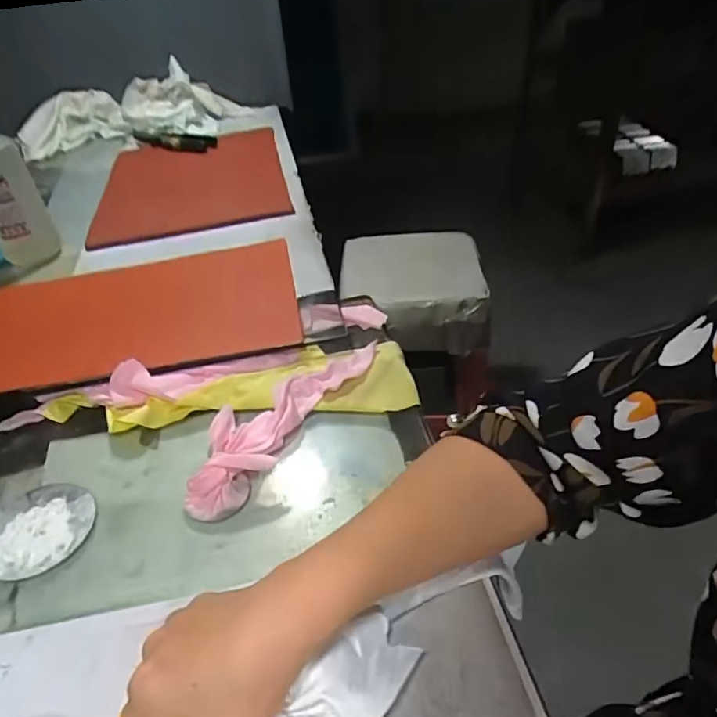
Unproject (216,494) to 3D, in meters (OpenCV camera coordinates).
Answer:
(-0.110, 0.106, 0.404)

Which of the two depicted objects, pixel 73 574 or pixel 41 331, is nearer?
pixel 73 574

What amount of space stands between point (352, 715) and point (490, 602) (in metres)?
0.113

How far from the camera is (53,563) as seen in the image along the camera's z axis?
375 mm

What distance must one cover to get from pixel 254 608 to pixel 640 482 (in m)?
0.203

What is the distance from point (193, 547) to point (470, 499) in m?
0.207

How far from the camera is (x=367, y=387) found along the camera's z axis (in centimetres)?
48.6

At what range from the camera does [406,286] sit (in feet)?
4.225

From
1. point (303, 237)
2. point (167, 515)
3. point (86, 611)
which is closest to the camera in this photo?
point (86, 611)

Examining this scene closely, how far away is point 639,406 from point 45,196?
1033 mm

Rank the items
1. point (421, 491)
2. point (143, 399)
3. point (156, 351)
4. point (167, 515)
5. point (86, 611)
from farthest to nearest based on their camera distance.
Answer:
point (156, 351), point (143, 399), point (167, 515), point (86, 611), point (421, 491)

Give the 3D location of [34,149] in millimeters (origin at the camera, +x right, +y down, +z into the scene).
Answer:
(-670, -427, 1138)

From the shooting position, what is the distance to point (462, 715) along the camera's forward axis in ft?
0.898

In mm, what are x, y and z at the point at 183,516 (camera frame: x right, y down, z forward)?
(-134, 122, 398)

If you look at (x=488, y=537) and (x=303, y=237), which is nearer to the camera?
(x=488, y=537)

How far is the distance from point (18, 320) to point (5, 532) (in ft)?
1.231

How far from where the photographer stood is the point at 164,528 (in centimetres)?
39.6

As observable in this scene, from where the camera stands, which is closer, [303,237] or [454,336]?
[303,237]

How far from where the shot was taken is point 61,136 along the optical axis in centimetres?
116.6

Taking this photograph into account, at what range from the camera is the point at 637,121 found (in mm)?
2008

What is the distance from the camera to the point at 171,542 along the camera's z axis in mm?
385

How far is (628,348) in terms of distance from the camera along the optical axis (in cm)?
29.2

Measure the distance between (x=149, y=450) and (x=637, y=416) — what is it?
1.266 ft
